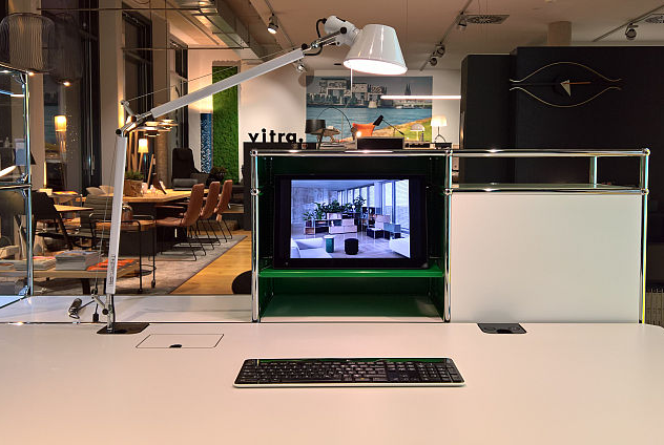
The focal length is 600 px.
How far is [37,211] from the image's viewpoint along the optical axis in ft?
20.3

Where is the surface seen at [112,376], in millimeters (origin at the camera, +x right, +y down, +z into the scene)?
(-514, 361, 1423)

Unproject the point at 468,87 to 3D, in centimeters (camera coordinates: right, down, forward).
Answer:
(140, -139, 620)

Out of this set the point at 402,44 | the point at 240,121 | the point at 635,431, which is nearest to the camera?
the point at 635,431

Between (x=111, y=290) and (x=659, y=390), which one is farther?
(x=111, y=290)

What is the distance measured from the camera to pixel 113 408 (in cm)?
123

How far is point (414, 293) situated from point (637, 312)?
2.53ft

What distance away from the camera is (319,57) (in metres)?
12.7

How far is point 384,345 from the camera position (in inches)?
65.9

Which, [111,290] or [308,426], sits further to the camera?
[111,290]

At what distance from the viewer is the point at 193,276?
6414mm

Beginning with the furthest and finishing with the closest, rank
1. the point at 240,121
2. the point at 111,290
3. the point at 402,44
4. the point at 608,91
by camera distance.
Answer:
1. the point at 240,121
2. the point at 402,44
3. the point at 608,91
4. the point at 111,290

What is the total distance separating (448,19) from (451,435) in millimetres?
8640

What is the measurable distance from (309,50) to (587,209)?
3.35 ft

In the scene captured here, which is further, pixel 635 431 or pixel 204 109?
pixel 204 109

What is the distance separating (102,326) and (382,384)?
0.96 meters

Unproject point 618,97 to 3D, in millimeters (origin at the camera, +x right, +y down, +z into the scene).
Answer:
(2860, -1255, 6017)

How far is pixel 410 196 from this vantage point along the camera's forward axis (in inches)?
81.3

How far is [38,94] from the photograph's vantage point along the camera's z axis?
8489mm

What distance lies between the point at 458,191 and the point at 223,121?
1449 cm

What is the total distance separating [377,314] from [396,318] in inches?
3.3

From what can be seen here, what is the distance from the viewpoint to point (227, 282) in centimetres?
610

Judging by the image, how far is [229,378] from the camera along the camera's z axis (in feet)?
4.65
